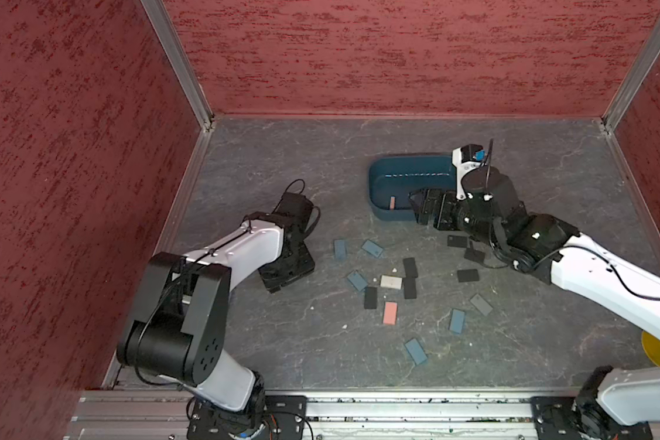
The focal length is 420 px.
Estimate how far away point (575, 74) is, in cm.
114.2
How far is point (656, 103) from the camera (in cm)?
107.1
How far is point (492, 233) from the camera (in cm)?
59.1
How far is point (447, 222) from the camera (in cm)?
69.9
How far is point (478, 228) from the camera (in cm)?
63.8
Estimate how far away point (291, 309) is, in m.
0.885
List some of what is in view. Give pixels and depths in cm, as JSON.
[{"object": "grey eraser tilted", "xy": [476, 300], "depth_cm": 89.1}, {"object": "blue eraser", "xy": [458, 317], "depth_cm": 86.6}, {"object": "blue eraser tilted top", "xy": [371, 247], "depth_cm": 96.9}, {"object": "pink eraser", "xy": [390, 308], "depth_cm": 88.1}, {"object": "blue eraser", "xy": [357, 281], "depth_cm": 91.7}, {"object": "black eraser", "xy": [409, 263], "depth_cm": 94.8}]
